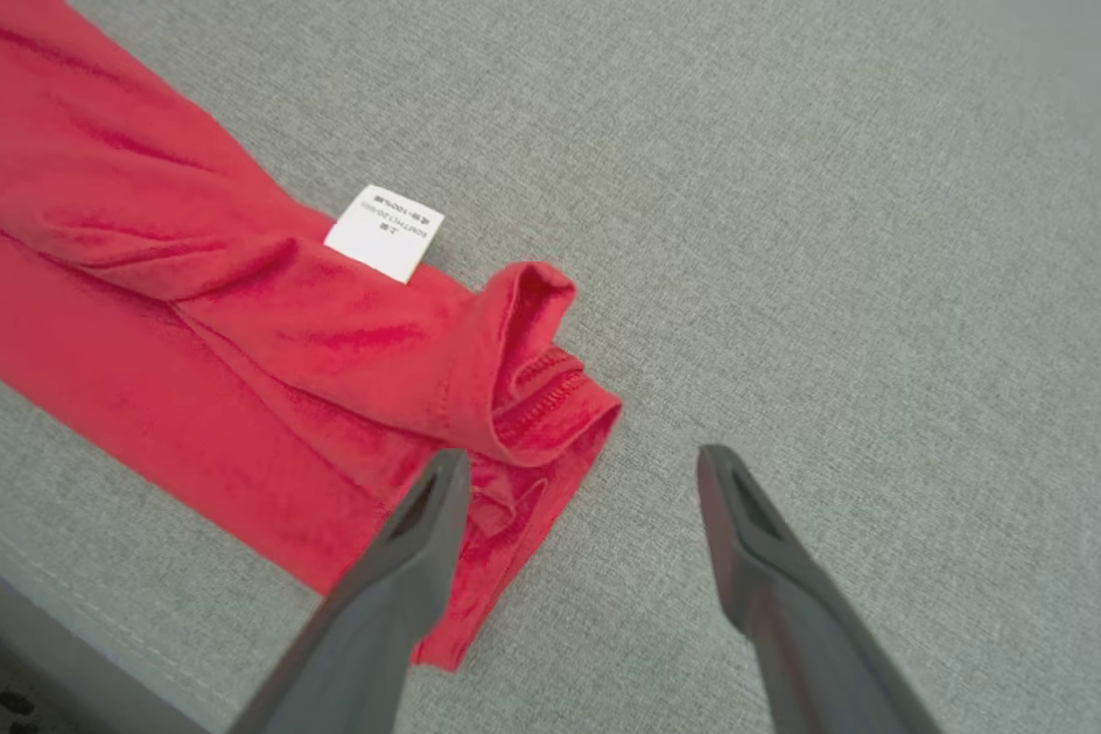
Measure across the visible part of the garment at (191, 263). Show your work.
True size ≈ 10.4 cm
Opposite edges: (78, 432), (259, 164)
Apparent size = √((259 − 78)² + (432 − 164)²) = 323 px
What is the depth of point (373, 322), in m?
0.165
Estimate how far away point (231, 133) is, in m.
0.205
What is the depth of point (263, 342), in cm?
16.7
